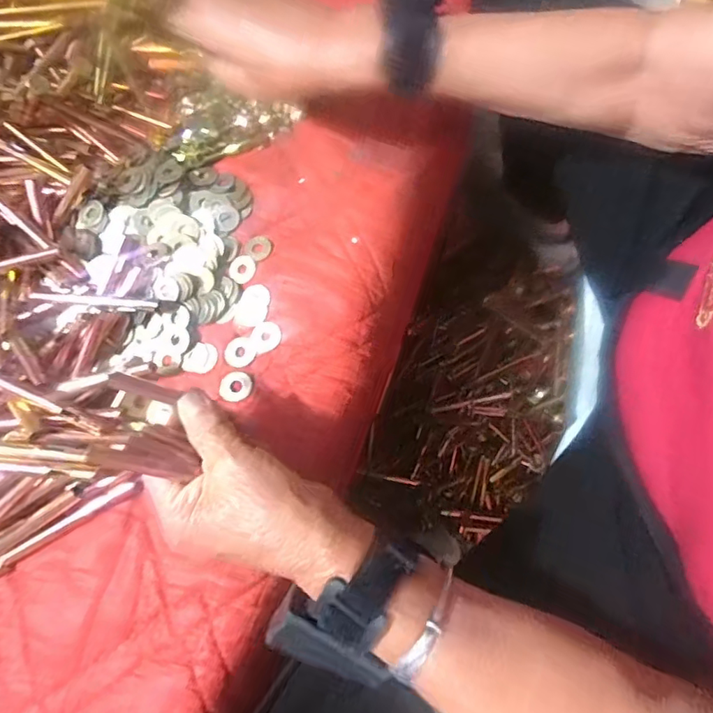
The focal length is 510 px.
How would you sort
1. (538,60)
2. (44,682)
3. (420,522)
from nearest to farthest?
1. (538,60)
2. (44,682)
3. (420,522)

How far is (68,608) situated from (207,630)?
0.306ft

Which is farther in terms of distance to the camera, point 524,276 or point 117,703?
point 524,276

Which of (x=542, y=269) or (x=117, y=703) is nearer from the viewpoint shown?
(x=117, y=703)

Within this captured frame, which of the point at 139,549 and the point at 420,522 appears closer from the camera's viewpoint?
the point at 139,549

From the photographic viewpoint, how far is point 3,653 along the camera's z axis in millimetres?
396

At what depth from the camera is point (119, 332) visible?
0.427 m

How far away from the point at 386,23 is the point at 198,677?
414mm

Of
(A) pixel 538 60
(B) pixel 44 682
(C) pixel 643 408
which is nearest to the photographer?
(A) pixel 538 60

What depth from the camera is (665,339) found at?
12.98 inches

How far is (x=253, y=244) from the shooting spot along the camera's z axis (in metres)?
0.421

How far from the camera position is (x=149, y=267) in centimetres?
41.8

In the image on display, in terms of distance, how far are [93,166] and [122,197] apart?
54 millimetres

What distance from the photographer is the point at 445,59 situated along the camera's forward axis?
0.969 feet

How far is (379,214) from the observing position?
41.1cm

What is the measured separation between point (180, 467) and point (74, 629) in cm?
15.3

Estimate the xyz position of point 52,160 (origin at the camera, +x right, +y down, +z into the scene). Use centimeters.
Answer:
(-24.4, -16.6, 44.0)

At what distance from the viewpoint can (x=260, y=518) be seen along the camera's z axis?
11.44 inches

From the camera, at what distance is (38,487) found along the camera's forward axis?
1.299 ft

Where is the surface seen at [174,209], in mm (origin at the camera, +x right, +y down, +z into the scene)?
(-140, -120, 416)

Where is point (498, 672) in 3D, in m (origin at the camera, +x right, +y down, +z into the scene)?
(0.075, 0.155, 0.280)

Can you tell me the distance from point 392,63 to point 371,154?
0.120 meters

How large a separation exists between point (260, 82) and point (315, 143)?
94 mm
